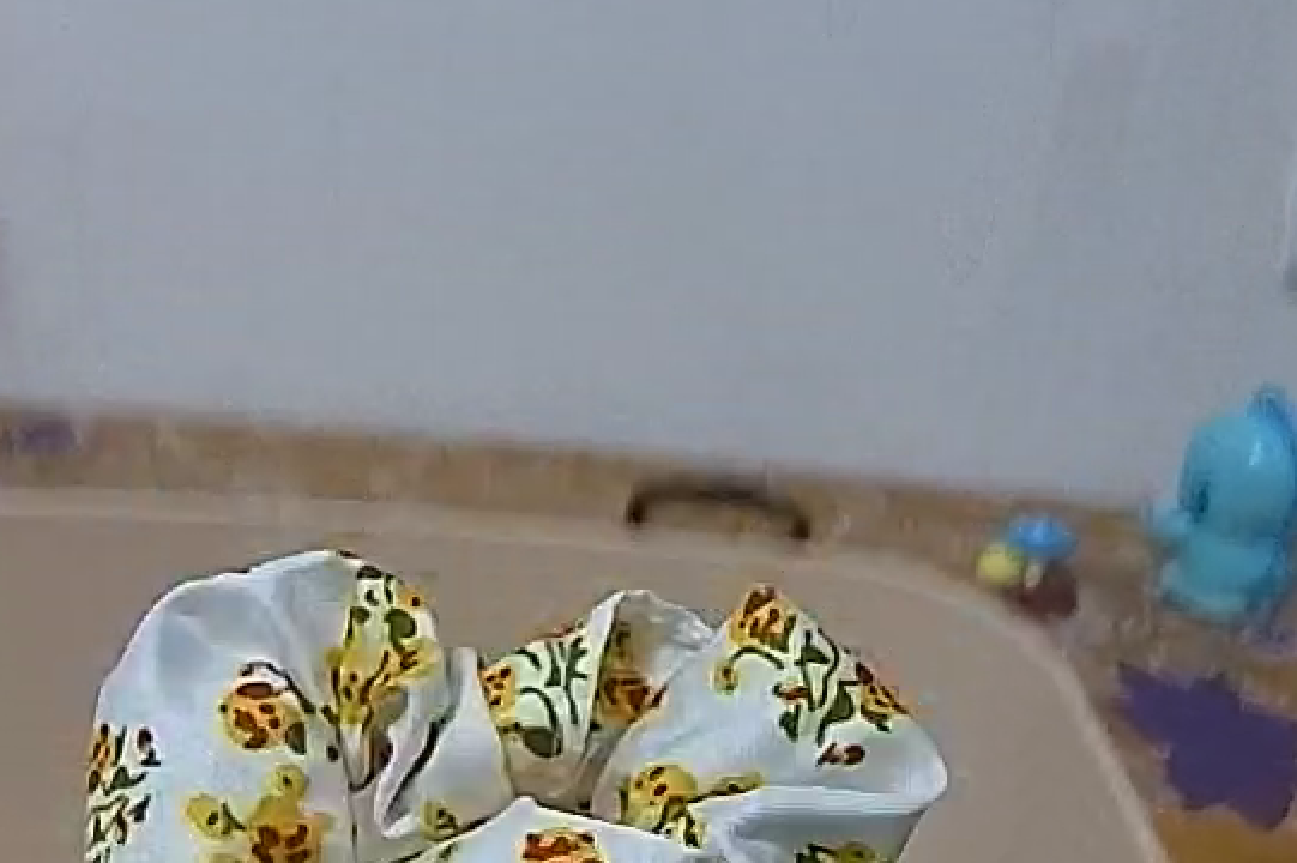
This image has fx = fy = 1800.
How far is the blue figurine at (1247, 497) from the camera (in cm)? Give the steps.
Actual size ≈ 7.6 cm
Opposite edges: (1189, 615), (1294, 405)
Apparent size = sqrt((1294 - 1189)^2 + (615 - 405)^2) = 235 px
Depth = focal length * actual size / apparent size = 1800 * 7.6 / 235 = 58.2 cm
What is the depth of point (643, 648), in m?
0.154
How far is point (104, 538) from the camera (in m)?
0.309
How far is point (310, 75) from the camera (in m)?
0.585
